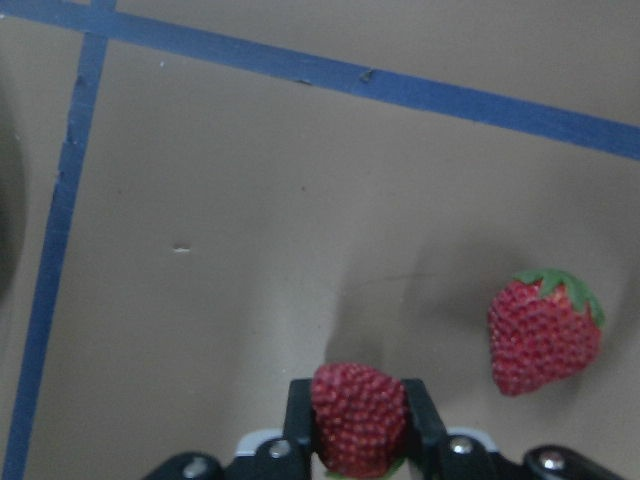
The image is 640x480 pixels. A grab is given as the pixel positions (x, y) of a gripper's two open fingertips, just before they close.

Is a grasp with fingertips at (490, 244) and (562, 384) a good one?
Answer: Yes

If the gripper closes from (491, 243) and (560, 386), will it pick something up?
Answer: Yes

